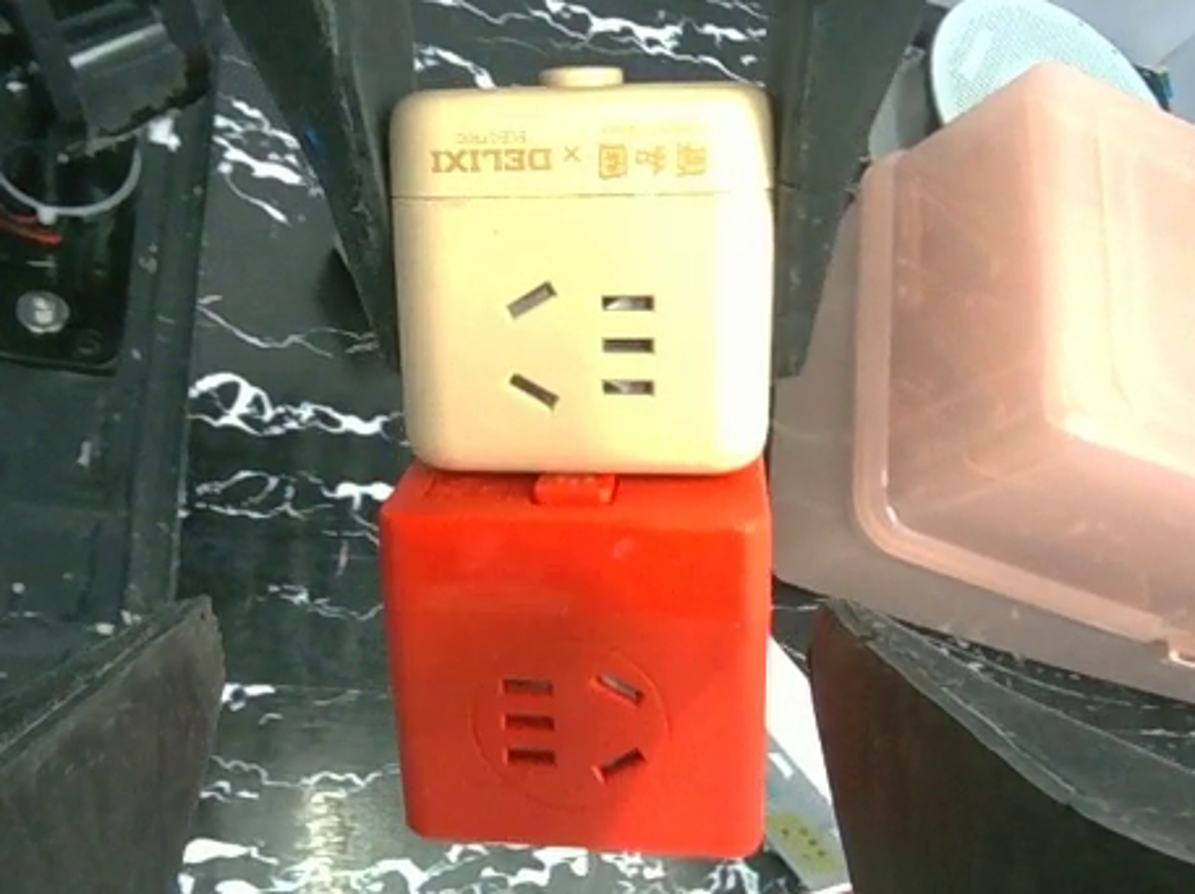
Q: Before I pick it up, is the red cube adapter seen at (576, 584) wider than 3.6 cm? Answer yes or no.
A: Yes.
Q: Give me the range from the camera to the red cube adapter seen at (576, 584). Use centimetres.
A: 17 cm, roughly.
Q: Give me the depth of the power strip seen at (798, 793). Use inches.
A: 19 in.
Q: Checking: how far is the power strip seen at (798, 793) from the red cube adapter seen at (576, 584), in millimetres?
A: I'd say 362 mm.
